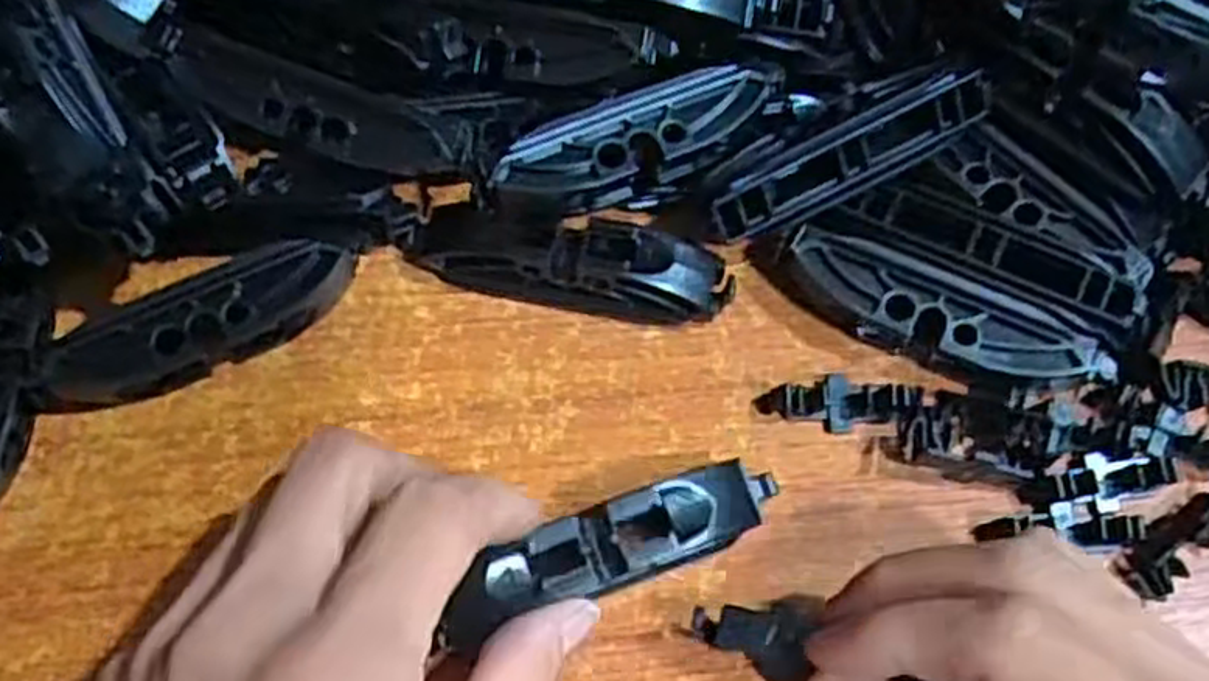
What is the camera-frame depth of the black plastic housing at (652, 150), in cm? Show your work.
Edge pixels: (488, 181), (782, 83)
True size across the line of sight ~ 7.3 cm
Size in the image = sqrt((782 - 488)**2 + (181 - 83)**2) = 310 px
Focal length ~ 1090 px
Depth = focal length * true size / size in the image = 1090 * 7.3 / 310 = 25.7 cm
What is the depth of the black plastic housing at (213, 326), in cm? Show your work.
Edge pixels: (32, 398), (357, 258)
True size across the line of sight ~ 8.3 cm
Size in the image = sqrt((357 - 32)**2 + (398 - 258)**2) = 354 px
Depth = focal length * true size / size in the image = 1090 * 8.3 / 354 = 25.6 cm
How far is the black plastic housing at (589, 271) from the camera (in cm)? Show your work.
Edge pixels: (414, 237), (735, 290)
True size across the line of sight ~ 8.0 cm
Size in the image = sqrt((735 - 414)**2 + (290 - 237)**2) = 325 px
Depth = focal length * true size / size in the image = 1090 * 8.0 / 325 = 26.8 cm
